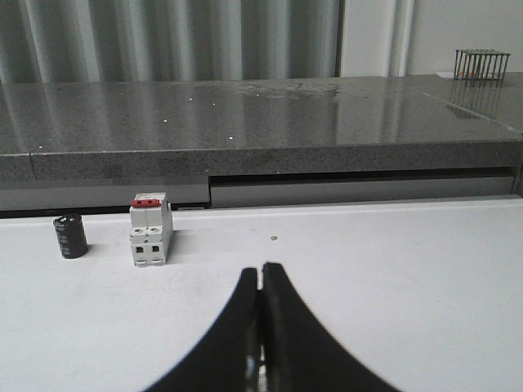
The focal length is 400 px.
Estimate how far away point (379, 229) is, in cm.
53.9
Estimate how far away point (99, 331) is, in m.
0.372
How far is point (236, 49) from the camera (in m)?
1.006
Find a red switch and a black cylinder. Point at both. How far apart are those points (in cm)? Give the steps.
Red switch: pixel (151, 229), depth ≈ 45.6 cm
Black cylinder: pixel (70, 235), depth ≈ 47.0 cm
Offset in the image plane ≈ 9.7 cm
Depth offset = 47.0 − 45.6 = 1.4 cm
Straight-line distance = √(offset in the image plane² + depth offset²) = √(9.7² + 1.4²) = 9.8 cm
